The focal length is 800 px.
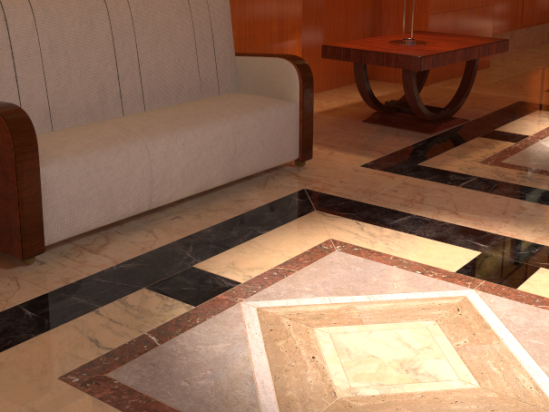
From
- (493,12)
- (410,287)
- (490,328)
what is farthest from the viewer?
(493,12)

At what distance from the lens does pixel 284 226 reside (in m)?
3.43

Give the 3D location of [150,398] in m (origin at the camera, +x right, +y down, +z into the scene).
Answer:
(-0.33, 0.51, 2.20)

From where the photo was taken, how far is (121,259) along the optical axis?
10.1ft

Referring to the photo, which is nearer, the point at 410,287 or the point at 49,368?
the point at 49,368

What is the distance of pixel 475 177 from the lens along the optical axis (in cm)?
413

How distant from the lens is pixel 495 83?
675cm

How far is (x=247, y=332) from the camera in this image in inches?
100

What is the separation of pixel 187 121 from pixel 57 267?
93 cm

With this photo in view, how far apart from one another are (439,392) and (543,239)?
1.32 metres

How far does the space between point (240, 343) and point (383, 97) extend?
3.95 meters

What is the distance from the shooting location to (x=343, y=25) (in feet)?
20.9

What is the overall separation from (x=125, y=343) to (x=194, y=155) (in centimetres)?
124

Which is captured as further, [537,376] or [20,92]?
[20,92]

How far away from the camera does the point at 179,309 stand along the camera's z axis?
2693 mm

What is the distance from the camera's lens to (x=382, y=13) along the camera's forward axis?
6.61 meters

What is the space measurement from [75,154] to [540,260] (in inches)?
72.0

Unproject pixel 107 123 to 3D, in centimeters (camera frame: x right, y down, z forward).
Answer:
(-71, -35, 345)

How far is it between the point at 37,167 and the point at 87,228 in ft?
1.21

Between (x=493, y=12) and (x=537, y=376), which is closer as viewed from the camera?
(x=537, y=376)

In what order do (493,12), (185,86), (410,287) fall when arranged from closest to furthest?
(410,287), (185,86), (493,12)

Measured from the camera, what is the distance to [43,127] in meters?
3.38

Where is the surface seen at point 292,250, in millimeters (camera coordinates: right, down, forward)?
(72, 171, 3186)
